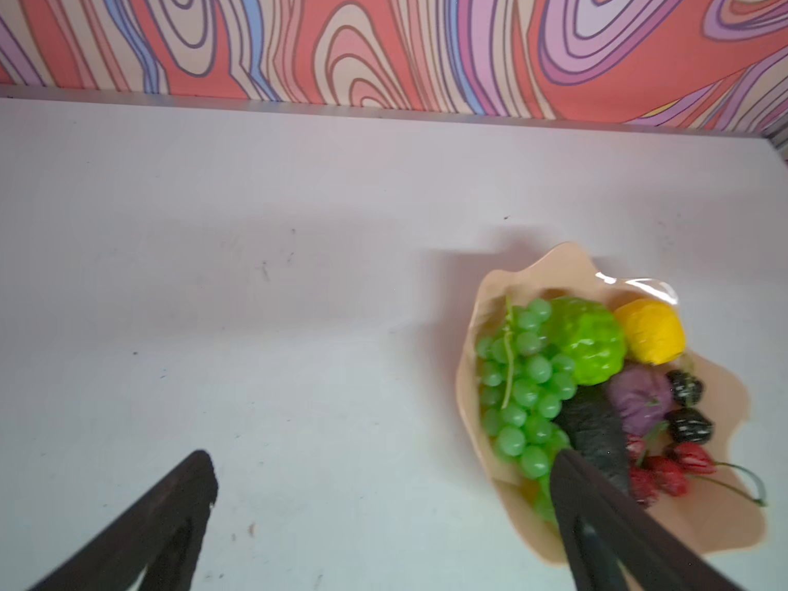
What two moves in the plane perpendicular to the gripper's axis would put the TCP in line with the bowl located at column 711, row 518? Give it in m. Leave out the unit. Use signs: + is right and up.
0.251, -0.182
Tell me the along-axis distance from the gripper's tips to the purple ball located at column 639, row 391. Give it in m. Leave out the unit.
0.154
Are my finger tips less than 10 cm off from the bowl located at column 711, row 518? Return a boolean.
False
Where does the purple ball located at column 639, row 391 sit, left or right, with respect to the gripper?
right
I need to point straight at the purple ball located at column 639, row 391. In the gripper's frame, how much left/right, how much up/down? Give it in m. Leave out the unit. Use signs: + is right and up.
0.218, -0.122
